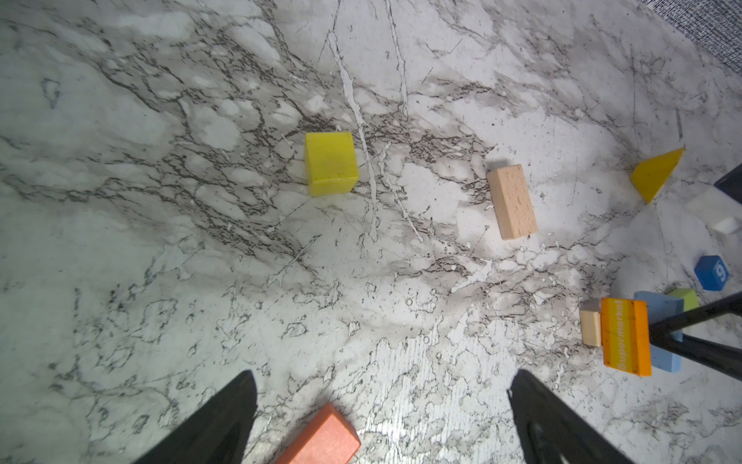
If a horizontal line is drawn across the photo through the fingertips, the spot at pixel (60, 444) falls below it.
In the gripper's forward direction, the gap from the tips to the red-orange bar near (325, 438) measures 1 inch.
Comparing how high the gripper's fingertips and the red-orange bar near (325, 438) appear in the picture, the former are higher.
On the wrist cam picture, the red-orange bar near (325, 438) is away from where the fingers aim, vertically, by 3 inches down.
